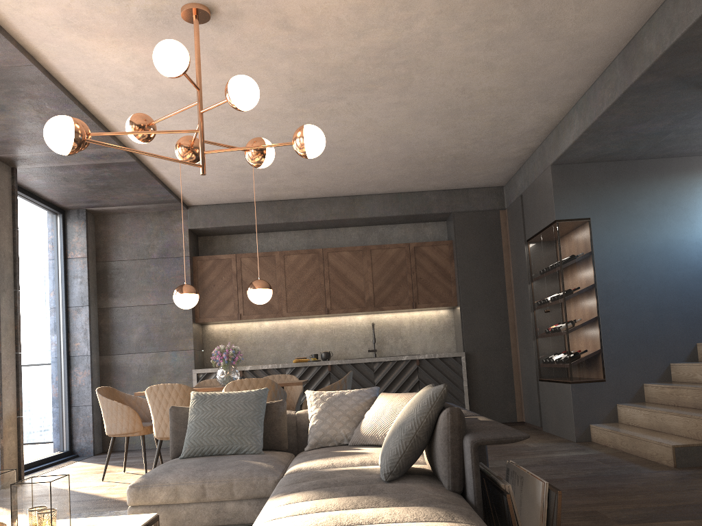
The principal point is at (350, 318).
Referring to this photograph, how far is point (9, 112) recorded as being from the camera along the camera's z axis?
4.69 m

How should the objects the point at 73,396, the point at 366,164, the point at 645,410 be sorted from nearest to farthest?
the point at 645,410, the point at 366,164, the point at 73,396

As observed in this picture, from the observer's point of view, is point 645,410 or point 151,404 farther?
point 645,410

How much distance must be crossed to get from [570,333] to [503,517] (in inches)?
149

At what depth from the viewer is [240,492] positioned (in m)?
3.25

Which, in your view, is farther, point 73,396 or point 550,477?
point 73,396

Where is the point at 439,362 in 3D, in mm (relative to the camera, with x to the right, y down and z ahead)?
(1107, 552, 7547)

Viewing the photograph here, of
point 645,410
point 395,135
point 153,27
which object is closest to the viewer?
point 153,27

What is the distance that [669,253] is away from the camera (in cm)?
600

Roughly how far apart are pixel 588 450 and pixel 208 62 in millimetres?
4435

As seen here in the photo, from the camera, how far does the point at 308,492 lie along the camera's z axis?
8.20ft

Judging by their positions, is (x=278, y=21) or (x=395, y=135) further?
(x=395, y=135)

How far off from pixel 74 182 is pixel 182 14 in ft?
11.4

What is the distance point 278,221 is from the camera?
7764 mm

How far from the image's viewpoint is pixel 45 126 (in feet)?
9.57

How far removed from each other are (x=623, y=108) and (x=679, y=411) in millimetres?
2468

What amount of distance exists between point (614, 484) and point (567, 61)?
10.1ft

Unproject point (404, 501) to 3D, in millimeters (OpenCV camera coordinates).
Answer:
(200, 678, 2245)

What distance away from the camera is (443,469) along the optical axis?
100 inches

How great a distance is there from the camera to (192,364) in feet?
25.0

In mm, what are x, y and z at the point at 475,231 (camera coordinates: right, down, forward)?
(1590, -1108, 7734)

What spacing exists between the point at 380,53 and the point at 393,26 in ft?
1.11

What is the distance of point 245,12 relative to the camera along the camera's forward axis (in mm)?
3662
